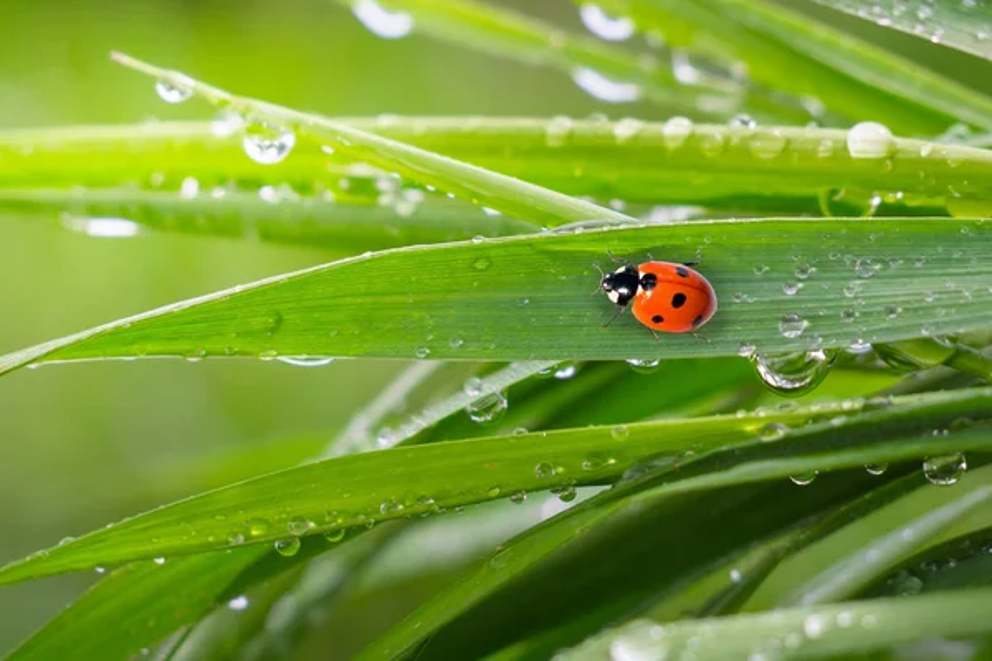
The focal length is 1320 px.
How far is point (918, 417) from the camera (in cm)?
8.2
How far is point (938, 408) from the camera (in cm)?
8.2
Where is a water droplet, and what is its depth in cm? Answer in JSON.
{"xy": [794, 370], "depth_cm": 8.7}
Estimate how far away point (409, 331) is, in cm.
8.1
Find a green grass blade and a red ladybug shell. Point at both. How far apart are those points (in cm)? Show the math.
Green grass blade: at (397, 157), depth ≈ 8.7 cm
Red ladybug shell: at (673, 298), depth ≈ 8.5 cm
Gap across the image ≈ 2.0 cm
Depth gap = 8.7 − 8.5 = 0.2 cm
Straight-line distance = √(gap across the image² + depth gap²) = √(2.0² + 0.2²) = 2.0 cm
